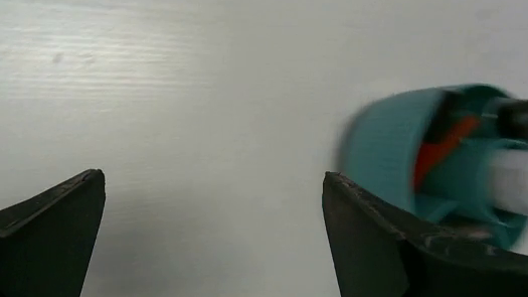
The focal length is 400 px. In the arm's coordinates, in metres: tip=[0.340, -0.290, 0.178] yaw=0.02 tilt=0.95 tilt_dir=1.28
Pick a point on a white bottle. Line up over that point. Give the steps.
White bottle: pixel (522, 174)
Spot straight below the gripper: (135, 156)
Error right in the image ~ 0.227 m
Error up in the image ~ -0.008 m
Image right, in the arm's axes = (cos(yaw), sin(yaw)) = (cos(0.02), sin(0.02)) = (1.000, 0.020)
Image up, in the arm's axes = (-sin(yaw), cos(yaw)) = (-0.020, 1.000)
Move = error right * image right + error up * image up = 0.227 * (1.000, 0.020) + (-0.008) * (-0.020, 1.000) = (0.227, -0.003) m
Goal = tip + move = (0.340, -0.290) + (0.227, -0.003) = (0.567, -0.293) m
Distance to move = sqrt(0.227**2 + (-0.003)**2) = 0.227 m
Lined up before the move (within 0.02 m)? 0.227 >= 0.02, so no
